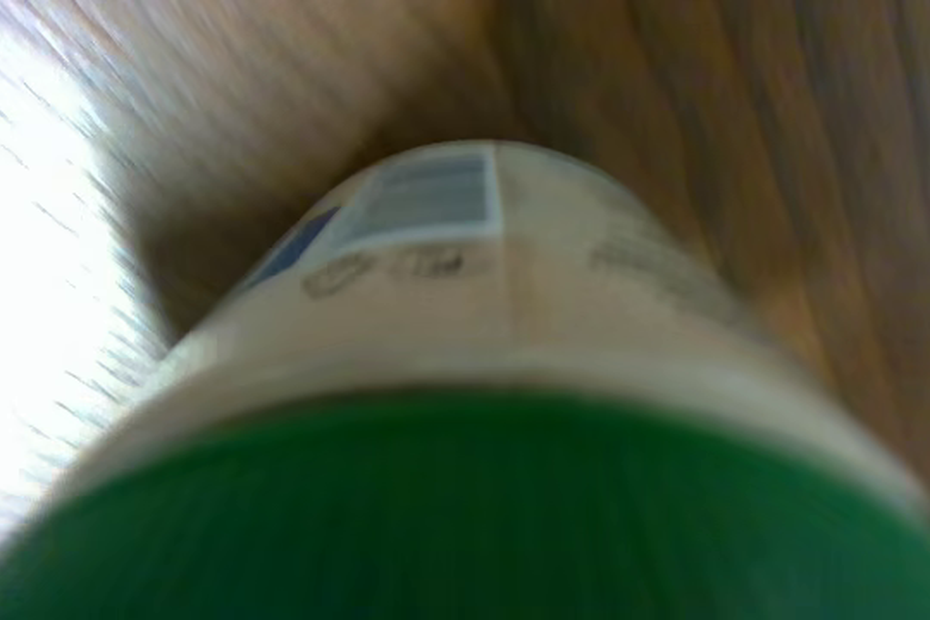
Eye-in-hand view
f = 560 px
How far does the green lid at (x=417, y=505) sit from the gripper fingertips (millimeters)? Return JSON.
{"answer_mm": 47}
